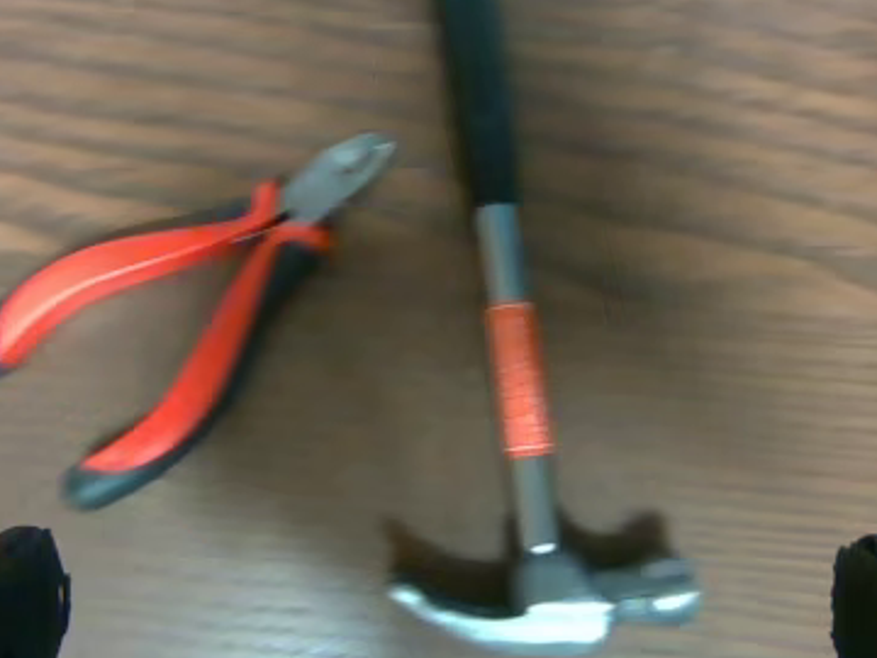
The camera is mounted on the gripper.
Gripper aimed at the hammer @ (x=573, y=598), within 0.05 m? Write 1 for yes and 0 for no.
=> 0
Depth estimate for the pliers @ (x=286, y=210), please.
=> 0.190 m.
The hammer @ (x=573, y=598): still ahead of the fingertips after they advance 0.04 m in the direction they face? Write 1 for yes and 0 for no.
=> 1
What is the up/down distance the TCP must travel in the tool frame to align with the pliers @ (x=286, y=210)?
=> Go 0.007 m up.
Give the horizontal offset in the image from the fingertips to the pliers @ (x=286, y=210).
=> Around 0.039 m to the left.
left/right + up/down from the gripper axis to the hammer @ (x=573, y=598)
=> Move the gripper 0.028 m to the right and 0.063 m down.
